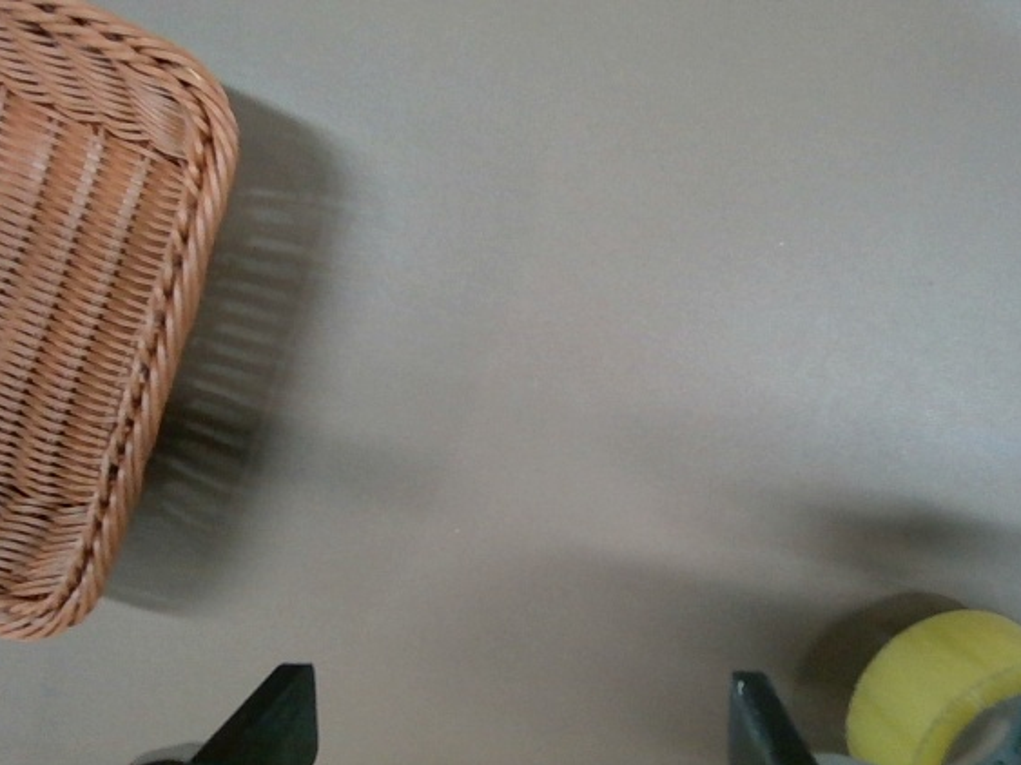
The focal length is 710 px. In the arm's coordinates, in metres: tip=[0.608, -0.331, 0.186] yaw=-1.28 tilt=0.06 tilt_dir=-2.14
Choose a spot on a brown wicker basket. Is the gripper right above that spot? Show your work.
Brown wicker basket: at (109, 131)
Where the gripper would land: (533, 519)
Error right in the picture ~ -0.182 m
Error up in the picture ~ 0.182 m
Picture right, in the arm's axes = (cos(yaw), sin(yaw)) = (cos(-1.28), sin(-1.28)) = (0.287, -0.958)
Picture up, in the arm's axes = (-sin(yaw), cos(yaw)) = (0.958, 0.287)
Move = error right * picture right + error up * picture up = -0.182 * (0.287, -0.958) + 0.182 * (0.958, 0.287) = (0.122, 0.227) m
Target = tip + move = (0.608, -0.331) + (0.122, 0.227) = (0.730, -0.104) m
Length of the move = sqrt(0.122**2 + 0.227**2) = 0.258 m
Lined up (within 0.02 m)? 0.258 >= 0.02, so no
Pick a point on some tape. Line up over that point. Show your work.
Tape: at (947, 697)
Where the gripper would land: (533, 519)
Error right in the picture ~ 0.169 m
Error up in the picture ~ -0.060 m
Picture right, in the arm's axes = (cos(yaw), sin(yaw)) = (cos(-1.28), sin(-1.28)) = (0.287, -0.958)
Picture up, in the arm's axes = (-sin(yaw), cos(yaw)) = (0.958, 0.287)
Move = error right * picture right + error up * picture up = 0.169 * (0.287, -0.958) + (-0.060) * (0.958, 0.287) = (-0.009, -0.179) m
Target = tip + move = (0.608, -0.331) + (-0.009, -0.179) = (0.599, -0.510) m
Length of the move = sqrt((-0.009)**2 + (-0.179)**2) = 0.179 m
Lined up before moving (within 0.02 m)? 0.179 >= 0.02, so no
